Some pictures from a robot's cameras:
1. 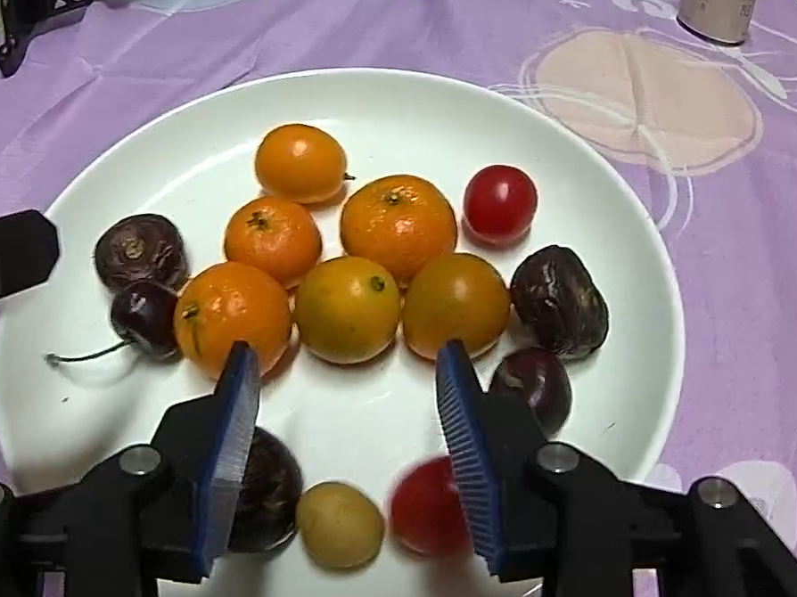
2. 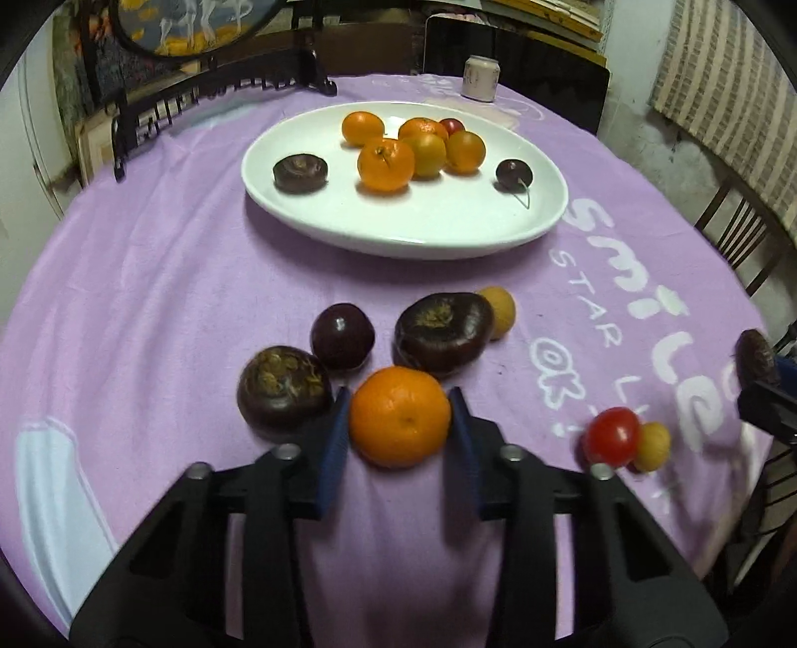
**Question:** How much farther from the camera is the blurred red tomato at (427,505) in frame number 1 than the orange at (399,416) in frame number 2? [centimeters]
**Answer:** 2.7cm.

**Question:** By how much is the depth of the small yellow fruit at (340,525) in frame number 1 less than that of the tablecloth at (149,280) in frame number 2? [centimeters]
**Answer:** 2.2cm.

